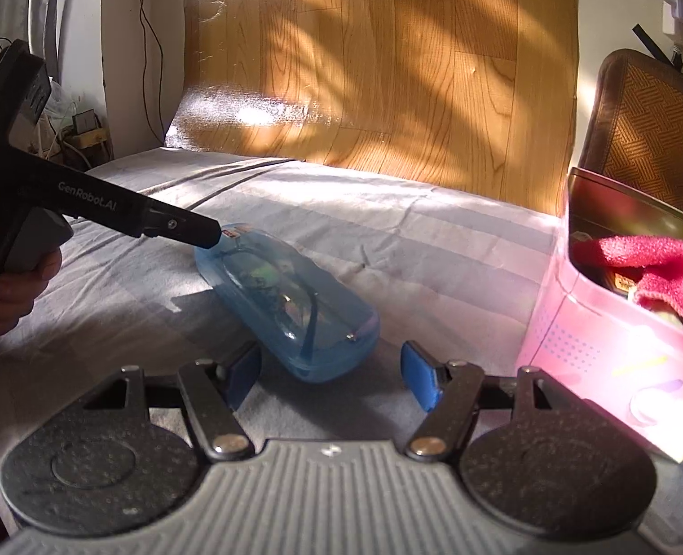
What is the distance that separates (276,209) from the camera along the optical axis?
0.33 meters

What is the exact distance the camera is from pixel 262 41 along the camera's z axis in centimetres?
49.8

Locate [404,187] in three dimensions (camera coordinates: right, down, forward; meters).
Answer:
(0.081, -0.115, 0.415)

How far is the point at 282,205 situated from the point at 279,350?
0.774ft

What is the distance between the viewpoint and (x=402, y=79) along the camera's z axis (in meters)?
0.44

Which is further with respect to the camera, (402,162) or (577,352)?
(402,162)

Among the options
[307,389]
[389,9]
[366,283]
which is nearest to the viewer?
[307,389]

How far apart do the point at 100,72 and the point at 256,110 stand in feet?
1.38

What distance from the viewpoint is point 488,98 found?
15.45 inches

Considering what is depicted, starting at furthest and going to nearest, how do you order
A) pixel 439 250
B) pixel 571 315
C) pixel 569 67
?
pixel 569 67, pixel 439 250, pixel 571 315

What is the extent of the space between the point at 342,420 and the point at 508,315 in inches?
5.14

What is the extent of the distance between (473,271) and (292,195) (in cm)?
21.6

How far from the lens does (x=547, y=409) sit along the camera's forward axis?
68 millimetres

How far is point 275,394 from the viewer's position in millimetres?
152

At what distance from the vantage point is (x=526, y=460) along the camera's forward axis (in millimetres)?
47

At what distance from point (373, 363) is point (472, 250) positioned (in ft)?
0.51

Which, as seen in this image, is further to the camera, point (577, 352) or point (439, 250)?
point (439, 250)

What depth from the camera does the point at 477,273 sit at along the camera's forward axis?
0.24m

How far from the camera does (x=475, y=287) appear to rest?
0.23 meters

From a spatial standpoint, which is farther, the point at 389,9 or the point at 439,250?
the point at 389,9

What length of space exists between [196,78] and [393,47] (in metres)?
0.45

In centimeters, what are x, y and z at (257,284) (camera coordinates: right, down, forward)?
(-3.8, 0.3, 15.2)

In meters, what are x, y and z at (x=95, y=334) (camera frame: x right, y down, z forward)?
(-0.158, 0.038, 0.172)
